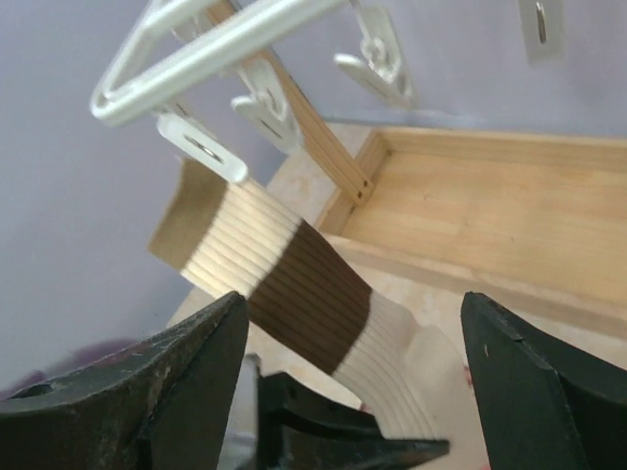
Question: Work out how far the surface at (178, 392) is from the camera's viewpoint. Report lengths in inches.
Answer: 3.8 inches

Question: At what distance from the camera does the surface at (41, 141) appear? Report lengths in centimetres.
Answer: 73.5 centimetres

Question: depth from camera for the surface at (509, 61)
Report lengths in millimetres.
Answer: 625 millimetres

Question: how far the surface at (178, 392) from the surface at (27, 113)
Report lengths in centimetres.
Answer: 75.4 centimetres

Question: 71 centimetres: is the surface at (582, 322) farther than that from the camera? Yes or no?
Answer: no

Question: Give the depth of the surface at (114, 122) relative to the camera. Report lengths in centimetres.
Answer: 24.6 centimetres

